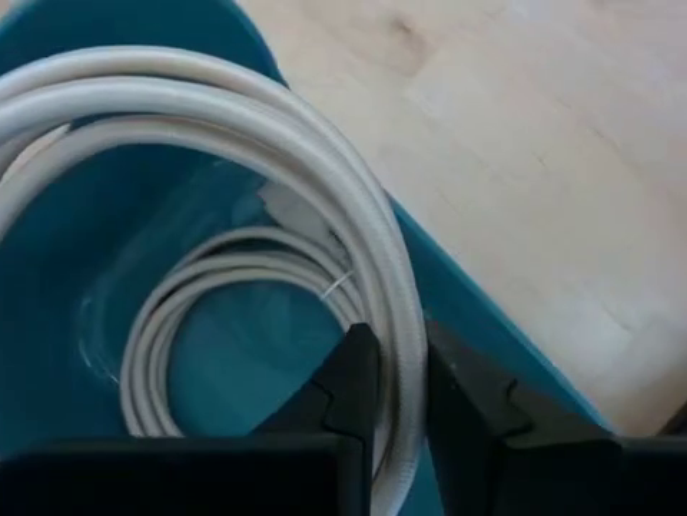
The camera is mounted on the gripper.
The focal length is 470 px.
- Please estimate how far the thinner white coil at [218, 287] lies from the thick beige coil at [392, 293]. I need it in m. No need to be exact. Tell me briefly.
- Around 0.16 meters.
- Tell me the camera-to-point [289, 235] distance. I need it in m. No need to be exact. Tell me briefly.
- That's 0.22 meters.
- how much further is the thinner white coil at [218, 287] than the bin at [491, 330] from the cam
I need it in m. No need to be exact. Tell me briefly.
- Roughly 0.08 meters farther from the camera.
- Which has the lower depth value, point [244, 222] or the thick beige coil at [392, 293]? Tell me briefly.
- The thick beige coil at [392, 293] is nearer.
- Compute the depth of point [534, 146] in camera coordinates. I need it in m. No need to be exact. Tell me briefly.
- Roughly 0.23 meters from the viewpoint.
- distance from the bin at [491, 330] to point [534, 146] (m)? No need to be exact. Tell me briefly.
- They're about 0.12 meters apart.
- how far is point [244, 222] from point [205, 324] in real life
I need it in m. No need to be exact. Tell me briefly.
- It's about 0.06 meters.
